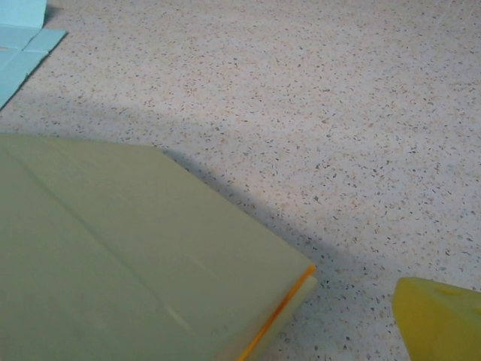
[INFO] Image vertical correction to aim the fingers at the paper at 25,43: up
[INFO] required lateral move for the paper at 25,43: left
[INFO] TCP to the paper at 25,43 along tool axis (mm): 326
